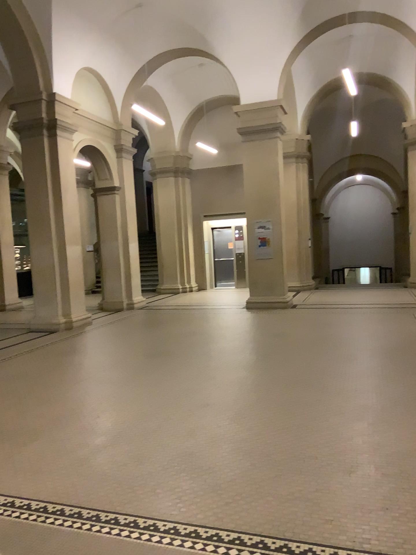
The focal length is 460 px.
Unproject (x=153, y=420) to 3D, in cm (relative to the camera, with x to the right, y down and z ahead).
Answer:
(-48, 133, 411)

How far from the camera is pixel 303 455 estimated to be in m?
3.31

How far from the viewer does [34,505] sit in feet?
9.36

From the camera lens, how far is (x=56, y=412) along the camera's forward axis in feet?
14.5

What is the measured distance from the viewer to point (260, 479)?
9.91ft

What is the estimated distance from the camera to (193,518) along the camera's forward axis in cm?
262

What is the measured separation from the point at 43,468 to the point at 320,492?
196 centimetres

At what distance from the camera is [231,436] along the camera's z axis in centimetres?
372

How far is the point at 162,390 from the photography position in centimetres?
490

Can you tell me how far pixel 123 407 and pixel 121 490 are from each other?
150 centimetres

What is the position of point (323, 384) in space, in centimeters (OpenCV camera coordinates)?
(122, 118, 483)

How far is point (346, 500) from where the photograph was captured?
272 centimetres

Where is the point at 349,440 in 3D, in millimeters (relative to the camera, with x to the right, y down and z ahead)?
(1083, 1288, 3512)

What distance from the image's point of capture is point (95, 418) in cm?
422
